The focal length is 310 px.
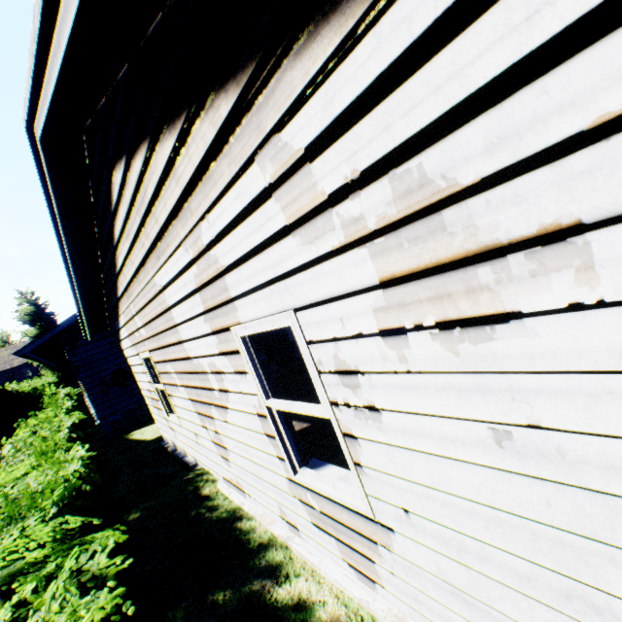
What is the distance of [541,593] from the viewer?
4.66ft

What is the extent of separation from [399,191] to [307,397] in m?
7.15

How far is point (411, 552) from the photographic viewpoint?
80.4 inches

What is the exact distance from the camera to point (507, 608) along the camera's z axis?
5.26 feet

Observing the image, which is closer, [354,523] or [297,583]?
[354,523]

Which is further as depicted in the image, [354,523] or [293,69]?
[354,523]

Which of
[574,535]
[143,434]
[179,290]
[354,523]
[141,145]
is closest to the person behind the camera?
[574,535]

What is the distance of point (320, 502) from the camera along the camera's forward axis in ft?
9.15

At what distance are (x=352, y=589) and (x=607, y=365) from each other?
9.50ft

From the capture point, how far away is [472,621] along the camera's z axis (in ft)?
6.02

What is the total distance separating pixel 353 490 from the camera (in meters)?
2.41

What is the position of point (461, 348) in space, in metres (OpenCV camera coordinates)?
(0.63, 0.16, 1.30)

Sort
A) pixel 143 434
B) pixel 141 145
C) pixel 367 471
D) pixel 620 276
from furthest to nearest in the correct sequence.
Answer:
pixel 143 434, pixel 141 145, pixel 367 471, pixel 620 276

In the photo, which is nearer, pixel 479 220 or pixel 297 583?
pixel 479 220

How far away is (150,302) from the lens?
4711 millimetres

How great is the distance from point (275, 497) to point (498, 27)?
413 cm

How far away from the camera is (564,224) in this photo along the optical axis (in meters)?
0.93

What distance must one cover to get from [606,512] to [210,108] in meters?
2.77

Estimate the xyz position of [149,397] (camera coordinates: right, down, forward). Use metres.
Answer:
(-4.18, 2.25, 8.04)

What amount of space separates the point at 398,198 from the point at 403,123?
26 centimetres

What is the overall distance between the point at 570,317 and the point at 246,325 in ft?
6.99

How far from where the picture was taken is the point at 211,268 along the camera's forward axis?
2.77 m

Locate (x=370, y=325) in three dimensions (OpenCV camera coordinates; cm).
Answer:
(31, 7, 162)
